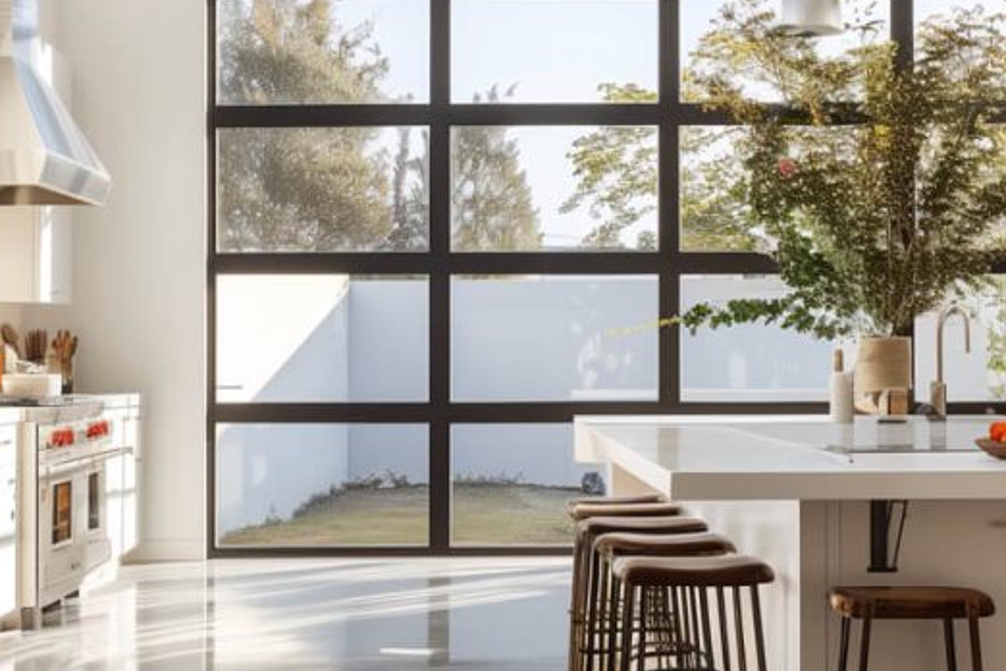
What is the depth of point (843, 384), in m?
6.08
